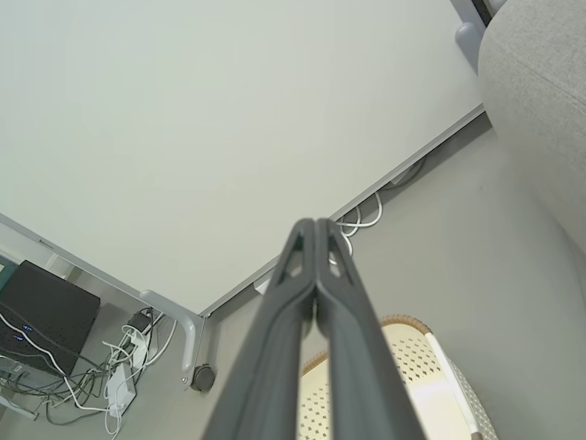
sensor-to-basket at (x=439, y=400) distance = 20.0 inches.
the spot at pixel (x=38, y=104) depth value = 26.7 inches.
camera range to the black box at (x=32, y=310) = 72.5 inches.
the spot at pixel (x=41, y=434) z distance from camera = 64.5 inches.
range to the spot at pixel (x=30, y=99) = 26.4 inches.
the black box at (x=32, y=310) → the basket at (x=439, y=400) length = 79.0 inches.
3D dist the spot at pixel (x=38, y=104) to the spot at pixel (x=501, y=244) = 34.1 inches.
